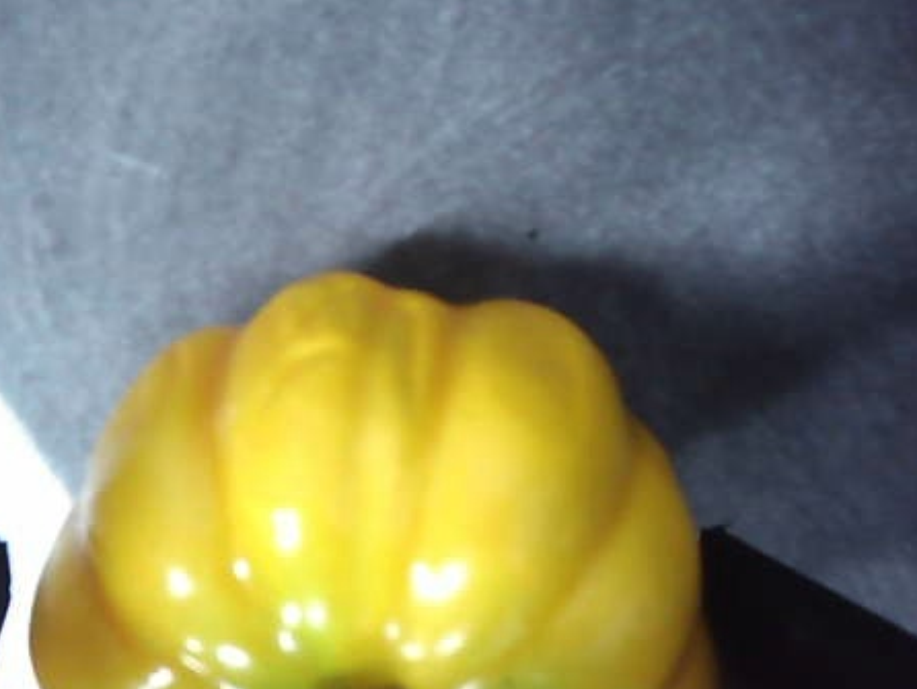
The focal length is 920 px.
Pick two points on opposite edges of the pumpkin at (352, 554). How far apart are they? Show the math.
True span ~ 7.1 cm
Edges: (52, 554), (698, 554)
Apparent span = 698 - 52 = 646 px
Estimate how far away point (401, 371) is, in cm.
9.7
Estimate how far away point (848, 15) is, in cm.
11.2
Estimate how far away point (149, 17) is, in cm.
12.7
